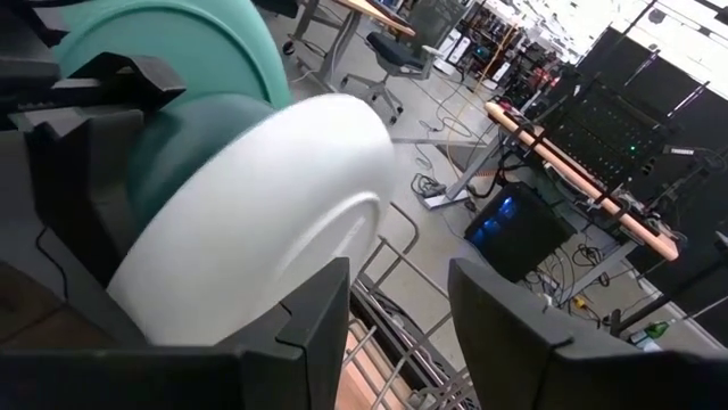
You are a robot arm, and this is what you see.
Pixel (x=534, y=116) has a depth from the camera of 8 ft.
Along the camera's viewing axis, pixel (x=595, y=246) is 7 ft out.
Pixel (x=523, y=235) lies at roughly 8 ft from the camera.
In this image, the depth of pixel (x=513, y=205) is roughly 8 ft.
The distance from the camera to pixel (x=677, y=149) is 7 ft.
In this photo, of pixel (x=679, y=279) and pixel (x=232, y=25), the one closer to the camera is pixel (x=232, y=25).
